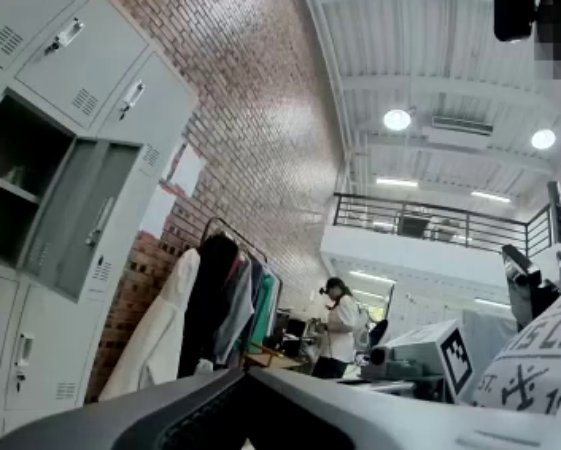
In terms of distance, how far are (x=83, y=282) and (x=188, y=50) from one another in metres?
1.65

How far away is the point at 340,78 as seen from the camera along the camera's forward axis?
4959 mm

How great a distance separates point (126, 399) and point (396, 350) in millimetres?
246

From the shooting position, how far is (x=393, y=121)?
4615 millimetres

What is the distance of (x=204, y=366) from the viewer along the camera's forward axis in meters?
1.24

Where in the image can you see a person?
(337, 326)

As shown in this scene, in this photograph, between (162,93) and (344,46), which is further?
(344,46)

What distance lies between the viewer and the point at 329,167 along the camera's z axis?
5.11 meters

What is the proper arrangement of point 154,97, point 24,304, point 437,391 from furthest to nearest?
1. point 154,97
2. point 24,304
3. point 437,391

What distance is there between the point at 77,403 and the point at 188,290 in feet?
2.53

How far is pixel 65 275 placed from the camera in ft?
1.36

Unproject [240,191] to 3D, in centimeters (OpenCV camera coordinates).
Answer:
(-35.4, -30.8, 215.9)

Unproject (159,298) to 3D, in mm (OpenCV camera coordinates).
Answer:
(-654, 393, 1155)

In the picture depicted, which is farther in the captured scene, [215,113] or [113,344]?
[215,113]

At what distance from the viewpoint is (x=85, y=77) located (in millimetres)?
529

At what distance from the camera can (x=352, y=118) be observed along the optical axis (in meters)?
5.80

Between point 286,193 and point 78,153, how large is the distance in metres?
2.69

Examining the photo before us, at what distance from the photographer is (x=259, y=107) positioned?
2.32 metres
